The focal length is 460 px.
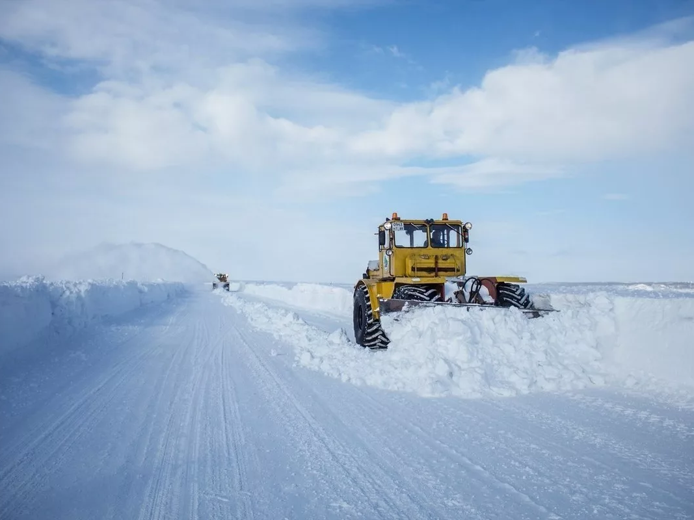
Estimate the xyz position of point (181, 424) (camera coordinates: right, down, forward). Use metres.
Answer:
(-1.78, 1.78, 5.00)

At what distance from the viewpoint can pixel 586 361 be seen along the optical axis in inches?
270

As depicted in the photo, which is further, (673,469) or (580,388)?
(580,388)

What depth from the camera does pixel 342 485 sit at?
11.6ft

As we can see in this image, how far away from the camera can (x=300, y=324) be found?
13.7 meters

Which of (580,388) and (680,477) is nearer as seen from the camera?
(680,477)

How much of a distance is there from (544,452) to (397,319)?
178 inches

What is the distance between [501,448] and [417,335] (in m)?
3.63

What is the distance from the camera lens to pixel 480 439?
445cm

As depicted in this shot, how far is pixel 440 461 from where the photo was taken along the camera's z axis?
3.94 m

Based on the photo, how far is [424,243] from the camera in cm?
1030

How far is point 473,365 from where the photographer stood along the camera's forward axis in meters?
6.70

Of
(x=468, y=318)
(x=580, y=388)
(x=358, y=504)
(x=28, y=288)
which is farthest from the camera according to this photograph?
(x=28, y=288)

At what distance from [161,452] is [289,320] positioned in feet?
33.3

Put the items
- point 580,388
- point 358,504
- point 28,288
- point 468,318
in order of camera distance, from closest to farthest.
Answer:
1. point 358,504
2. point 580,388
3. point 468,318
4. point 28,288

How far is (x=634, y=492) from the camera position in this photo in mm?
3346

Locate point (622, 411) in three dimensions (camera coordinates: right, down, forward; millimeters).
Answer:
(3124, 1714, 5204)

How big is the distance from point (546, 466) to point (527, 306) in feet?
16.1

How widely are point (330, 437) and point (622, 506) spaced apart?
249 cm

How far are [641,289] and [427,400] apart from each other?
37508 millimetres

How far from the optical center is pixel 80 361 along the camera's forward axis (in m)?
8.52

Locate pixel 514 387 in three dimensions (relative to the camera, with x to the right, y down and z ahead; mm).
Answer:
(2285, 1741, 6267)

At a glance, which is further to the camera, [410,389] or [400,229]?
[400,229]
